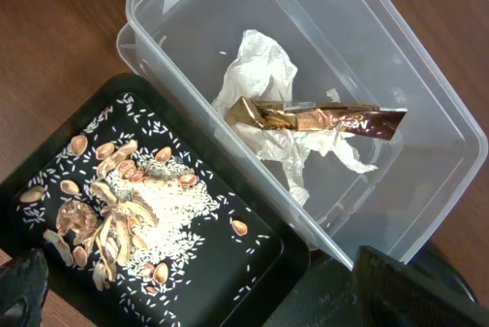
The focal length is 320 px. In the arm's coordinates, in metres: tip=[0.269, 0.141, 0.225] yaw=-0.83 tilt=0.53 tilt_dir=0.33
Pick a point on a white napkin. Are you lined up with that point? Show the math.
White napkin: at (261, 73)
Where the gripper would land: (149, 191)
Error right in the image ≈ 0.113 m
Error up in the image ≈ 0.124 m
Image right, in the arm's axes = (cos(yaw), sin(yaw)) = (cos(-0.83), sin(-0.83)) = (0.675, -0.738)
Image up, in the arm's axes = (-sin(yaw), cos(yaw)) = (0.738, 0.675)
Move = error right × image right + error up × image up = 0.113 × (0.675, -0.738) + 0.124 × (0.738, 0.675) = (0.168, 0.000) m
Target = tip + move = (0.269, 0.141) + (0.168, 0.000) = (0.437, 0.141) m
Distance to move = √(0.168² + 0.000²) = 0.168 m
Lined up (within 0.02 m)? 0.168 ≥ 0.02, so no
